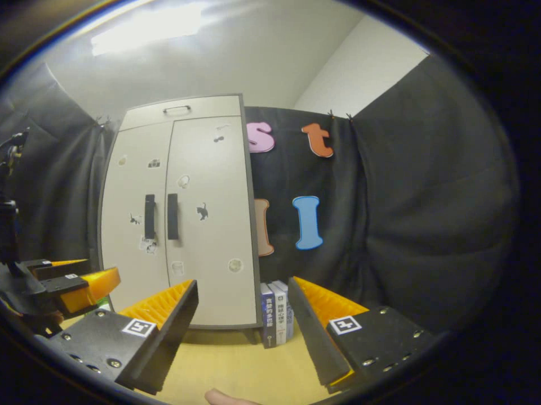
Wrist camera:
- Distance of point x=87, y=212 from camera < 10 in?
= no
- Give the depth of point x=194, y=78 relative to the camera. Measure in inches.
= 53.8
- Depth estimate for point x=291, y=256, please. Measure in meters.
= 0.874
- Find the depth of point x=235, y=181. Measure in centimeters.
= 52.3
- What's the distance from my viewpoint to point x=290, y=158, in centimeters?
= 95.6
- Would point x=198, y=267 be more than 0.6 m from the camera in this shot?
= no
